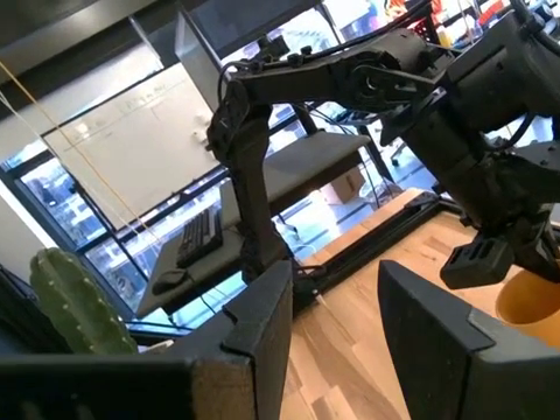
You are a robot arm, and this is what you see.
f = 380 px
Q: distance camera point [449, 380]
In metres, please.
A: 0.063 metres
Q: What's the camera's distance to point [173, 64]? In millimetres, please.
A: 3177 millimetres
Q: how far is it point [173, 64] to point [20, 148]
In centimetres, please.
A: 147.4 centimetres
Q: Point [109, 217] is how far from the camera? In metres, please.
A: 3.205 metres
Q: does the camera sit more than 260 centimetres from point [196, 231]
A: no
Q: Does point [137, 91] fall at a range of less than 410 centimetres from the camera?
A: yes
